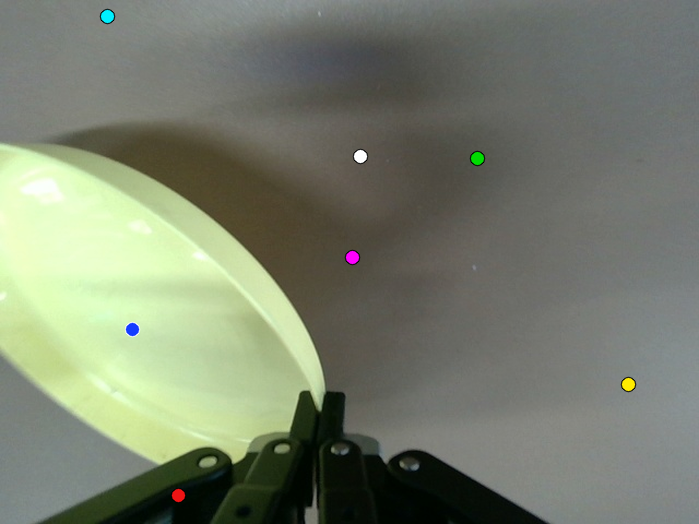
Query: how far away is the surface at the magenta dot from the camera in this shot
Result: about 206 millimetres
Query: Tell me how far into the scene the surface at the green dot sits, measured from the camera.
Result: about 182 millimetres
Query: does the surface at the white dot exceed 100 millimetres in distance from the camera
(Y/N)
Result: Y
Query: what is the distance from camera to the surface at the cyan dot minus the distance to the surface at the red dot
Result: about 57 millimetres
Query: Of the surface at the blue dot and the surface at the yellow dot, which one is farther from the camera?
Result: the surface at the yellow dot
